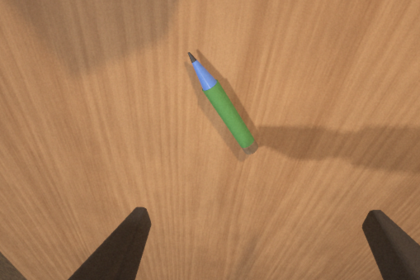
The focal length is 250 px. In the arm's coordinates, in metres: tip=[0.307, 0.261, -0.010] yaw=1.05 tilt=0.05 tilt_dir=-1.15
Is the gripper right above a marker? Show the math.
Marker: pixel (224, 107)
Going straight down, the gripper lands at: (254, 119)
Error right in the picture ≈ -0.020 m
Error up in the picture ≈ 0.017 m
Picture right, in the arm's axes = (cos(yaw), sin(yaw)) = (cos(1.05), sin(1.05)) = (0.498, 0.867)
Picture up, in the arm's axes = (-sin(yaw), cos(yaw)) = (-0.867, 0.498)
Move = error right × picture right + error up × picture up = -0.020 × (0.498, 0.867) + 0.017 × (-0.867, 0.498) = (-0.025, -0.009) m
Target = tip + move = (0.307, 0.261) + (-0.025, -0.009) = (0.282, 0.252) m
Distance to move = √((-0.025)² + (-0.009)²) = 0.027 m
Lined up (within 0.02 m)? 0.027 ≥ 0.02, so no
